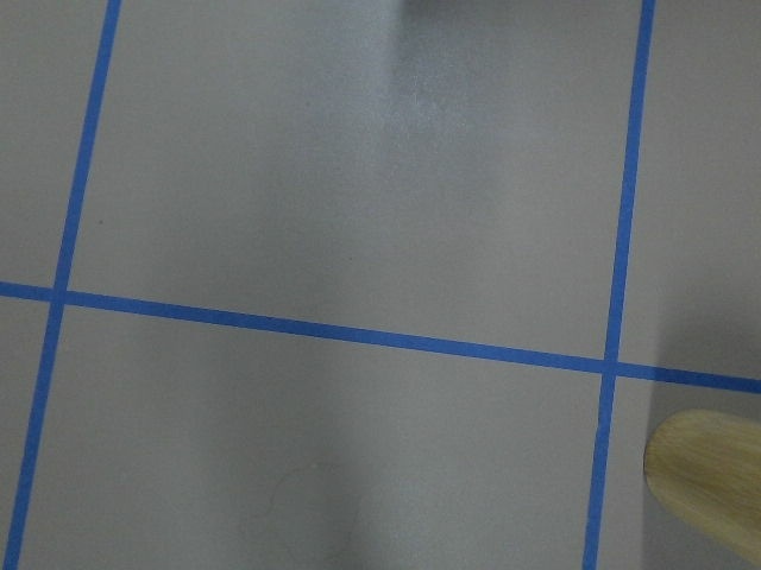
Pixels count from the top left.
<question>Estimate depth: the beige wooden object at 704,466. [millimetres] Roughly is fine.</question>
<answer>~347 mm</answer>
